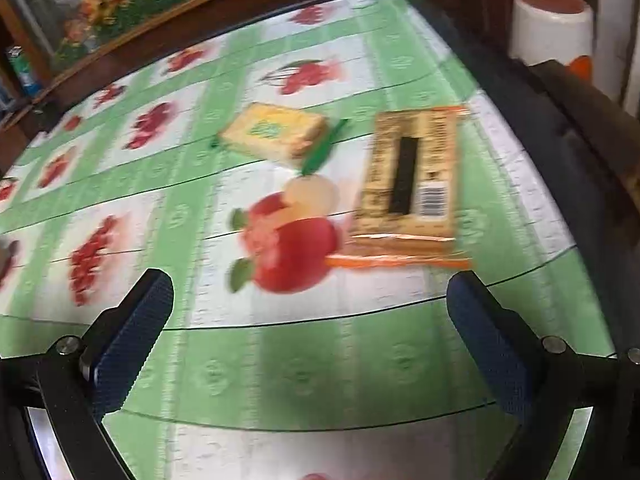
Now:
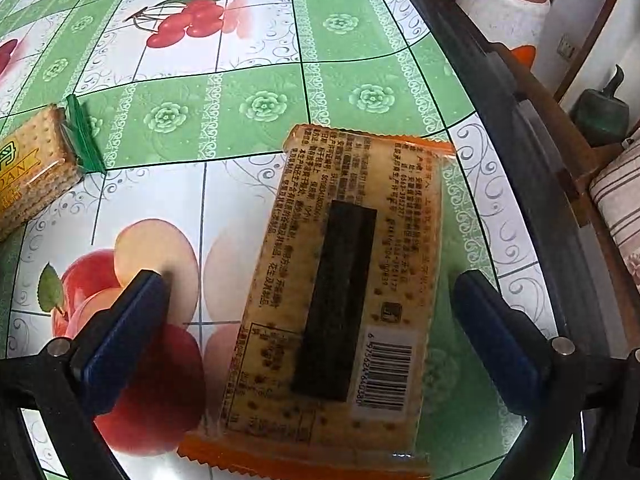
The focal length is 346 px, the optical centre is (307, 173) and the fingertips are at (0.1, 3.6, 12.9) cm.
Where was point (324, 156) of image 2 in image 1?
[394, 121]
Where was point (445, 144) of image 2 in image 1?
[459, 106]
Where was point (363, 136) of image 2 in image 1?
[413, 110]
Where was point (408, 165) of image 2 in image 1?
[438, 117]
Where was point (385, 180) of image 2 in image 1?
[426, 125]
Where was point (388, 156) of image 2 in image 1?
[426, 116]
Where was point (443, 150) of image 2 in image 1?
[458, 109]
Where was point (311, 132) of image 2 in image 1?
[387, 113]
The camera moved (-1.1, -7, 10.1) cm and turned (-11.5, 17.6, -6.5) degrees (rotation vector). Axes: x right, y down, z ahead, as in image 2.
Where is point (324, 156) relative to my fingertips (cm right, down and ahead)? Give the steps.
In image 1: (394, 121)
Lens distortion: small
Corrected for the turn = (394, 121) rotated by (11.5, -17.6, 6.5) degrees = (297, 54)
Shift in y = 54 − 156 = -102 px
Pixels from centre = 54 − 173 = -119 px
Depth = (focal length × move down − pixels from centre × move ahead) ÷ shift = (346 × (-7) − (-119) × 10.1) ÷ (-102) = (-2422 − (-1201.9)) ÷ (-102) = -1220.1 ÷ (-102) = 12.0 cm
Right of the camera = (x − centre x) × depth ÷ focal length = (324 − 307) × 12.0 ÷ 346 = 0.6 cm
Down from the camera = (y − centre y) × depth ÷ focal length = (156 − 173) × 12.0 ÷ 346 = -0.6 cm
From the fingertips = (right, down, depth) − fingertips = (0.6, -0.6, 12.0) − (0.1, 3.6, 12.9) = (0.5, -4.2, -0.9) cm
Is that point where the fingertips would close? no
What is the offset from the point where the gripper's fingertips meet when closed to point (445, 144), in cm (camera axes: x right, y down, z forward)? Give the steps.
In image 1: (459, 106)
Lens distortion: significant, but it mostly cancels in the depth
Corrected for the turn = (459, 106) rotated by (11.5, -17.6, 6.5) degrees = (359, 51)
Shift in y = 51 − 144 = -93 px
Pixels from centre = 51 − 173 = -122 px
Depth = (focal length × move down − pixels from centre × move ahead) ÷ shift = (346 × (-7) − (-122) × 10.1) ÷ (-93) = (-2422 − (-1232.2)) ÷ (-93) = -1189.8 ÷ (-93) = 12.8 cm
Right of the camera ≈ 5.4 cm
Down from the camera ≈ -1.2 cm
From the fingertips = (right, down, depth) − fingertips = (5.4, -1.2, 12.8) − (0.1, 3.6, 12.9) = (5.3, -4.8, -0.1) cm
Is that point where the fingertips would close? no
